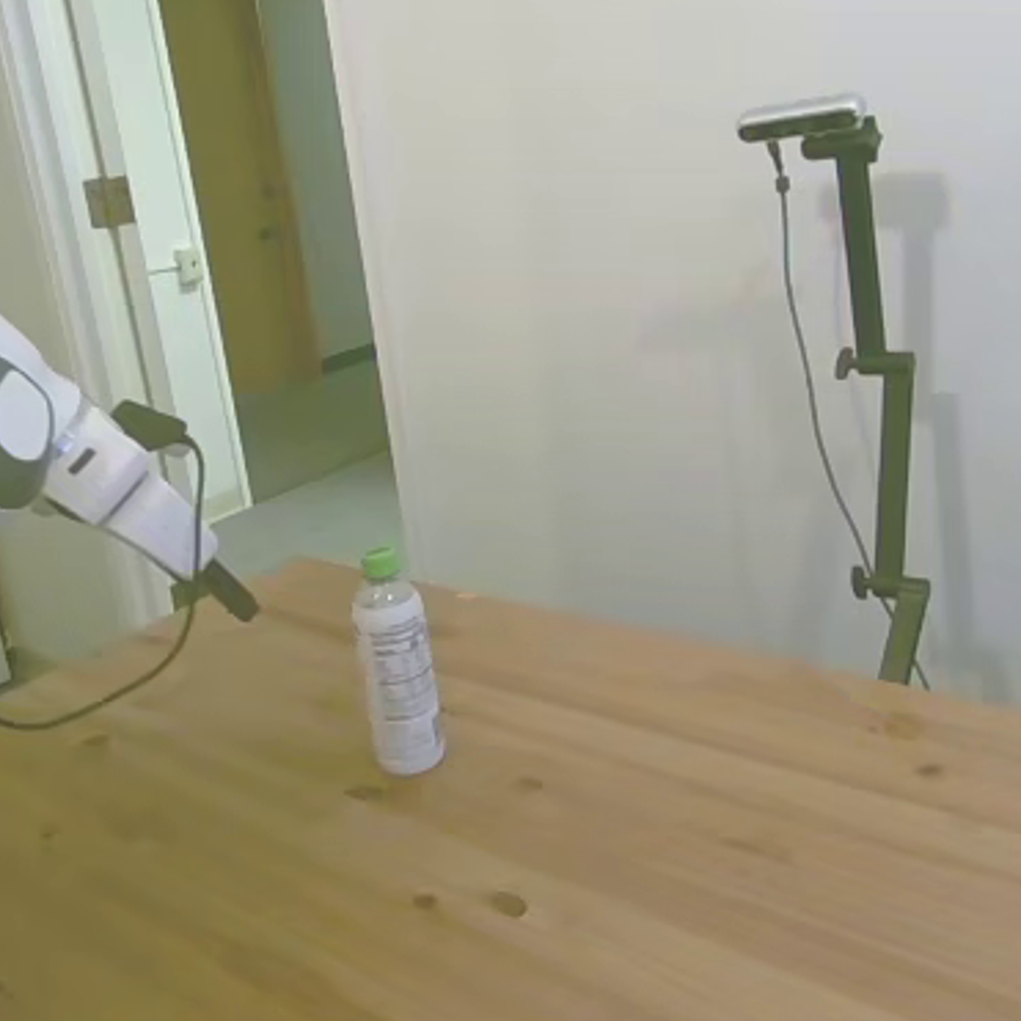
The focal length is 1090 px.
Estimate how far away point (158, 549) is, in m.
0.750
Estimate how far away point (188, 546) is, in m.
0.763
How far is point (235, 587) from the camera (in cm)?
85.4
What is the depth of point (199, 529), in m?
0.768
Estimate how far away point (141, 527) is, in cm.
74.3
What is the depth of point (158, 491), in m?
0.749
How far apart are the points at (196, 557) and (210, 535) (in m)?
0.018
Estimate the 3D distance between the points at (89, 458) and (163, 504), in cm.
5.9
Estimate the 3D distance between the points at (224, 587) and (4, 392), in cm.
24.8
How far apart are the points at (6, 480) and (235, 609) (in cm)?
25.7
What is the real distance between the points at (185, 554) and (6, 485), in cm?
14.8
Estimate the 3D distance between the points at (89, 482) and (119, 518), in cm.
3.1
